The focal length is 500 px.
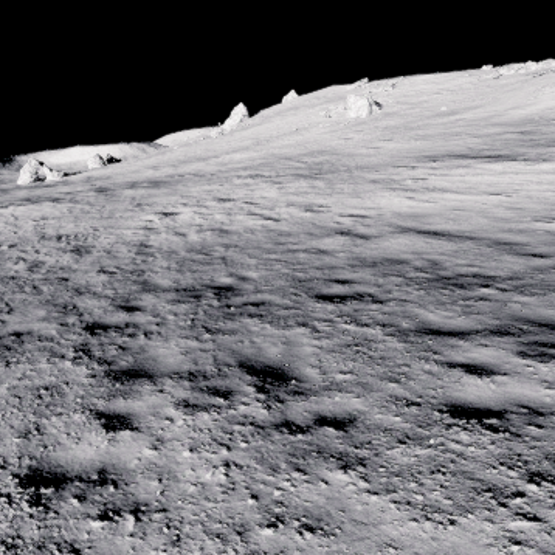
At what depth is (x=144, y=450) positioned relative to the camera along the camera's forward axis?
472 cm

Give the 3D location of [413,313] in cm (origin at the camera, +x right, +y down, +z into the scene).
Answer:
(204, 54, 808)

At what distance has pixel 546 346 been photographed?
21.9ft

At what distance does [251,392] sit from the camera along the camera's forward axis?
5.77 m

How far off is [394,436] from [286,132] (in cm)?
5014

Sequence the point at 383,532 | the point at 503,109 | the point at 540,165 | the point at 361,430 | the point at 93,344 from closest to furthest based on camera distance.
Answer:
1. the point at 383,532
2. the point at 361,430
3. the point at 93,344
4. the point at 540,165
5. the point at 503,109

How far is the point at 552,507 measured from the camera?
3.95 m

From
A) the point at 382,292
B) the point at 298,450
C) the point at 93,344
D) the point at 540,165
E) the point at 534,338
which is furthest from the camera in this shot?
the point at 540,165

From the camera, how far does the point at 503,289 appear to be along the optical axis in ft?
29.6

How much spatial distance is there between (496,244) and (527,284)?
10.1 feet

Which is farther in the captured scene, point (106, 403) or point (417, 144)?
point (417, 144)

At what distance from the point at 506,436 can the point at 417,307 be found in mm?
3649

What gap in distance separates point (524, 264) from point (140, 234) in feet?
38.3

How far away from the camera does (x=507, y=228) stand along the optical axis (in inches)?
533

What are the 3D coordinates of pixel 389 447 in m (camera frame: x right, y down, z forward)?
(0.97, 1.51, 4.70)

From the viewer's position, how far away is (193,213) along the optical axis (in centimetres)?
2027

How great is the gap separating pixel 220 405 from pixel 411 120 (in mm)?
41562

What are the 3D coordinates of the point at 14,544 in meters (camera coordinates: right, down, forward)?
(-1.98, 2.00, 3.58)

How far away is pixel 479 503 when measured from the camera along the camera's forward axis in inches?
157

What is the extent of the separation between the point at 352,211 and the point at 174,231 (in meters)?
6.17

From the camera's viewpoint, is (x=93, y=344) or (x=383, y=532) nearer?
(x=383, y=532)

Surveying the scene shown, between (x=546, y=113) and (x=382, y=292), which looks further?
(x=546, y=113)

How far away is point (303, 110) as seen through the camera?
60.6 m
